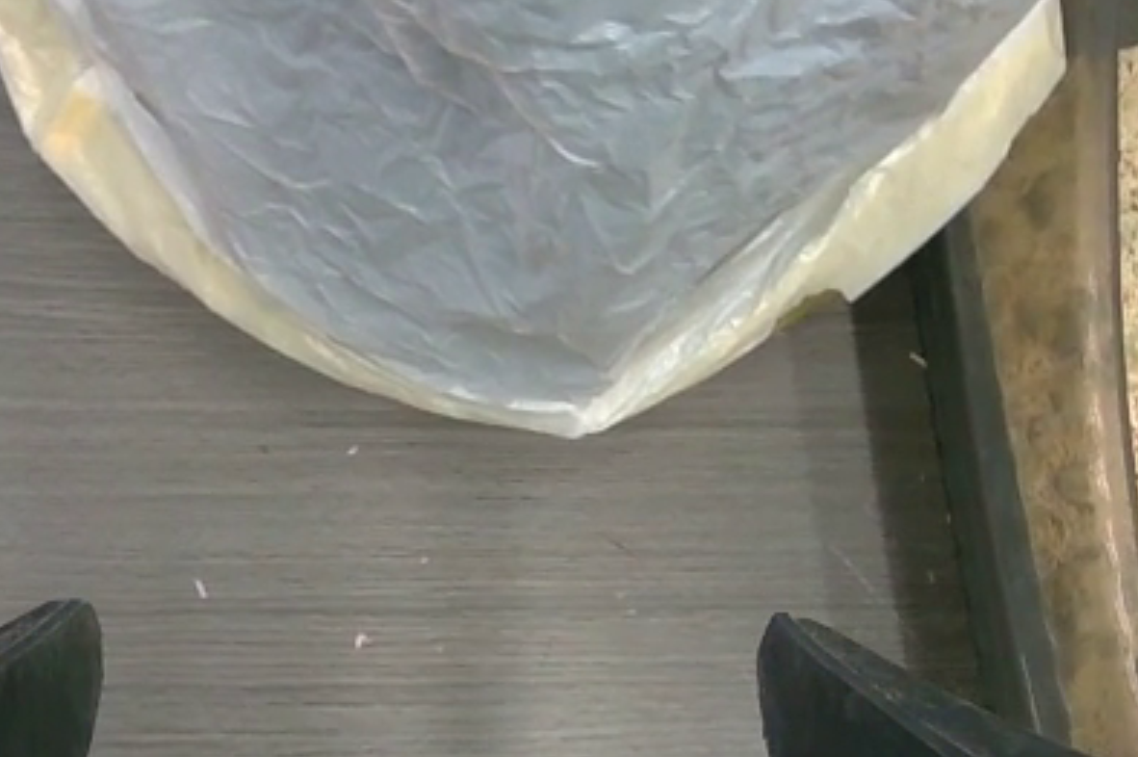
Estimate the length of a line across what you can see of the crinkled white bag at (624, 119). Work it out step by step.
Physical size ~ 27.5 cm
Endpoints: (21, 119), (1023, 119)
Size in the image = 1023 - 21 = 1002 px
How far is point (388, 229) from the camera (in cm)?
24.4
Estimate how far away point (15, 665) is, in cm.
12.0
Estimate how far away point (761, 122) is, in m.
0.20
